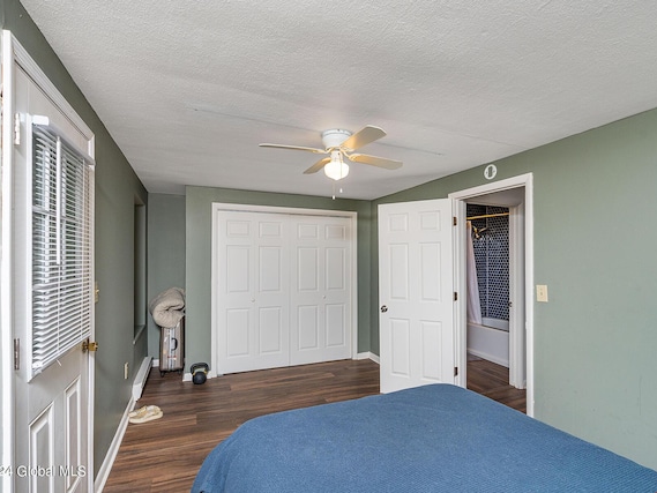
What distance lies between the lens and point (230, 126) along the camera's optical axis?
2313mm

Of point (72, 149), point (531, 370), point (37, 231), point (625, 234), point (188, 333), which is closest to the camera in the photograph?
point (37, 231)

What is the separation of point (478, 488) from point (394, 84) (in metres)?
1.75

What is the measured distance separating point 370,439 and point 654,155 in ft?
7.37

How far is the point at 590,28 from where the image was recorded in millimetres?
1285

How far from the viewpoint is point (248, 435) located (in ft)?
5.33

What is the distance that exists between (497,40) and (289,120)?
4.05 feet

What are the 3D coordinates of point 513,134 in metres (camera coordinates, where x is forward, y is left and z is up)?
(2.43, -1.30, 0.79)

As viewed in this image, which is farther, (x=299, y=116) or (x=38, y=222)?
(x=299, y=116)

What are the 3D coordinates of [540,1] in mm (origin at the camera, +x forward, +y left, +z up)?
(1163, -719, 827)

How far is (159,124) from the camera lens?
2.31 meters

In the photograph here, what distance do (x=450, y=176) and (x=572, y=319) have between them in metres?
1.78

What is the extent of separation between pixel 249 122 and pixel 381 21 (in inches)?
46.9

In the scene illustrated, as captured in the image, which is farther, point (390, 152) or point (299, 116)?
point (390, 152)

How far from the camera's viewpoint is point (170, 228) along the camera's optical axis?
501cm

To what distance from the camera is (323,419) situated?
1.72 metres

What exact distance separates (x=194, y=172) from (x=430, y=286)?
8.87 feet

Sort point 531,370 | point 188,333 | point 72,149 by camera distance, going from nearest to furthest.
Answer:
point 72,149 < point 531,370 < point 188,333

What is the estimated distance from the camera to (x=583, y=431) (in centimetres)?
232

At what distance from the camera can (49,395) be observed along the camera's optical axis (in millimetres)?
1465

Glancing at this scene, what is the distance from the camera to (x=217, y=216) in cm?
443

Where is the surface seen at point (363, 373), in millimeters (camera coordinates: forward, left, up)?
(4475, -448, -1623)

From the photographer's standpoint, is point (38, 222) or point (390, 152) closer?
point (38, 222)
